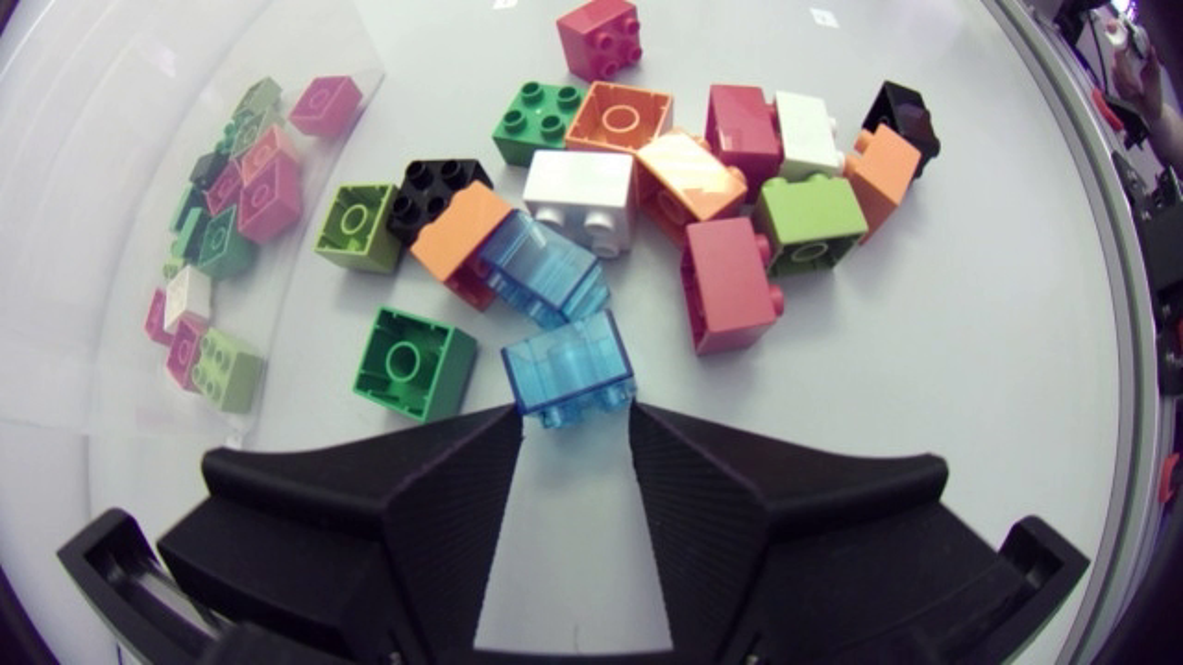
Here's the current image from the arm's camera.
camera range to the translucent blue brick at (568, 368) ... 11 cm
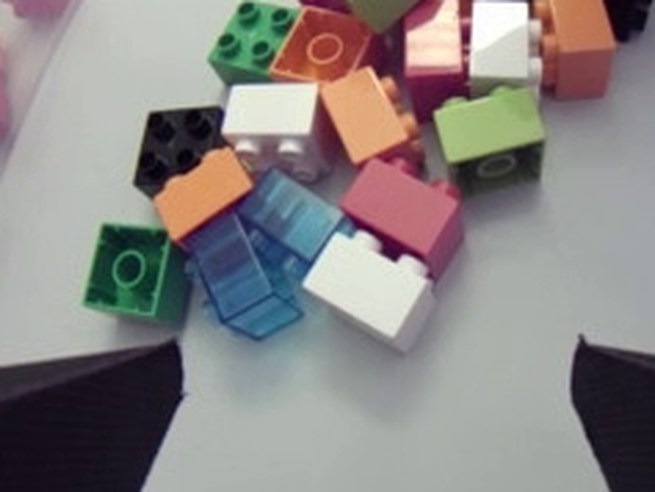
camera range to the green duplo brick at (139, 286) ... 20 cm
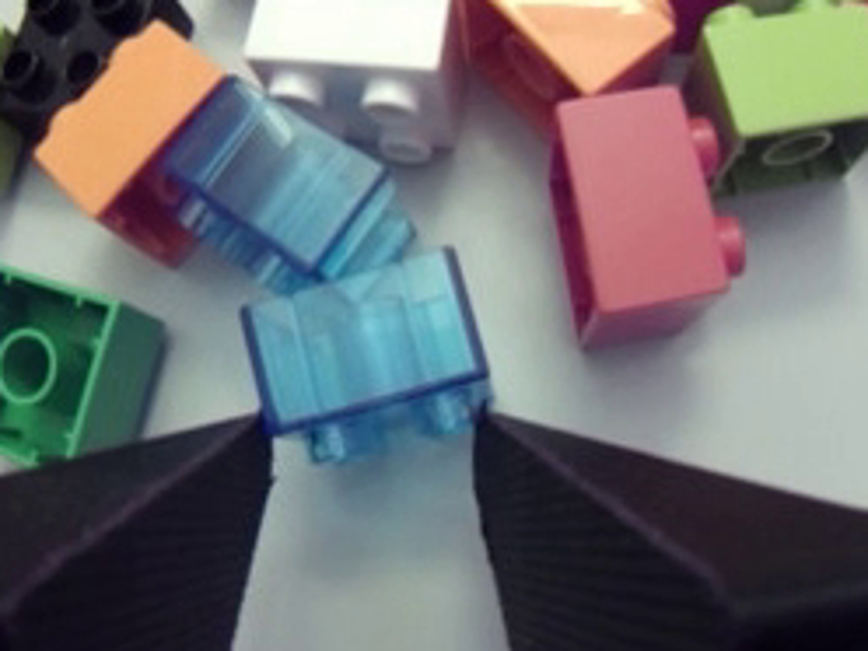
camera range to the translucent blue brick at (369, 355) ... 11 cm
